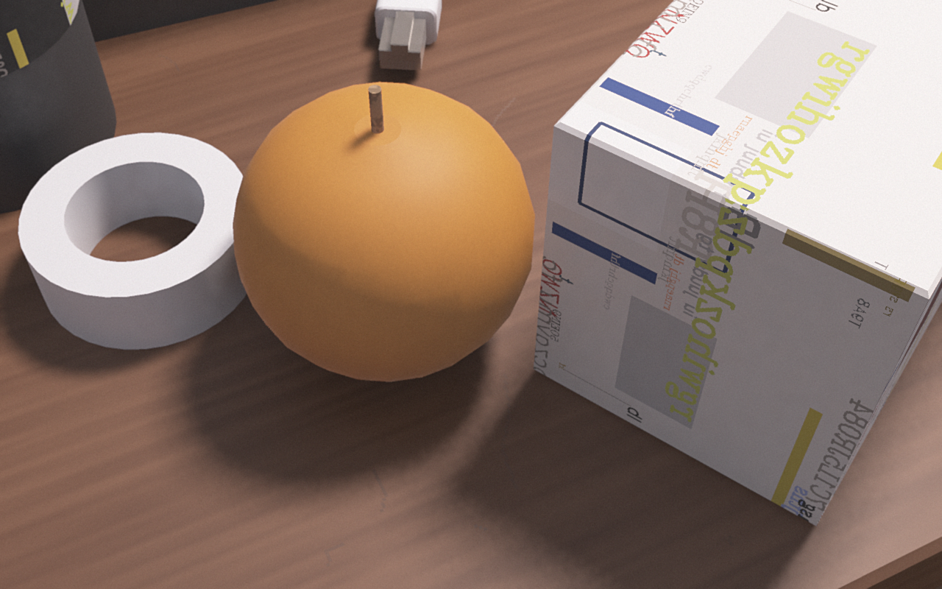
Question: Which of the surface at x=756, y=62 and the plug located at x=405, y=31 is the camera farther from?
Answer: Comparing the surface at x=756, y=62 with the plug located at x=405, y=31, the object at greater depth is the plug located at x=405, y=31.

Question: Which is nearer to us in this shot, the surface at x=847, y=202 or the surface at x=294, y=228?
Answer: Between the surface at x=847, y=202 and the surface at x=294, y=228, the lens is nearest to the surface at x=847, y=202.

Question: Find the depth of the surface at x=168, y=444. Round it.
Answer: Along the camera's viewing axis, the surface at x=168, y=444 is 25 cm out.

